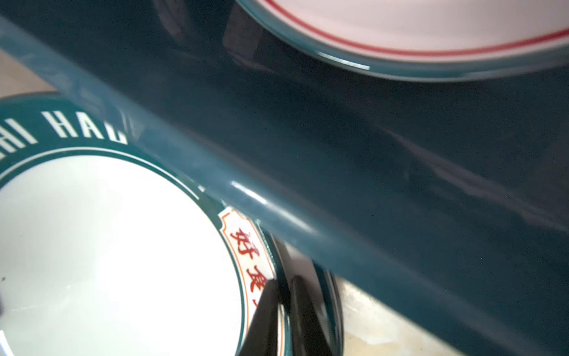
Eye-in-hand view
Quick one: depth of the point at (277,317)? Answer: 8.9 centimeters.
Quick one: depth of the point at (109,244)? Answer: 11.8 centimeters.
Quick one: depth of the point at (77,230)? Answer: 11.7 centimeters.
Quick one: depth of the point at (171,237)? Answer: 11.2 centimeters.
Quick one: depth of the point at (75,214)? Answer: 11.5 centimeters.
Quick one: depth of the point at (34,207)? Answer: 11.2 centimeters.
